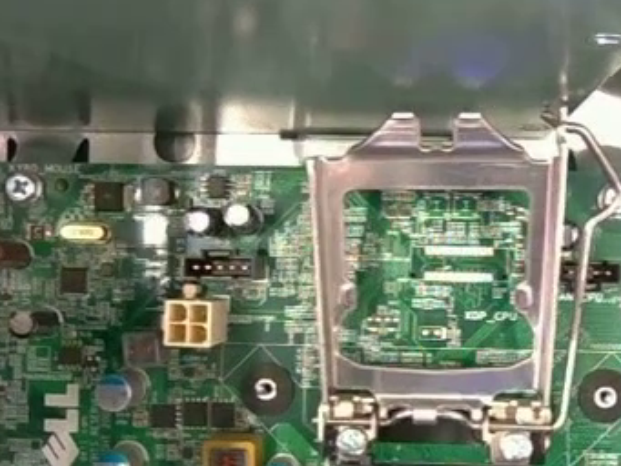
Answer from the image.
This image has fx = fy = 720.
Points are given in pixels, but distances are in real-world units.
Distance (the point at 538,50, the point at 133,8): 52 mm
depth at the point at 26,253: 171 mm
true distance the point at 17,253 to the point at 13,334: 19 mm
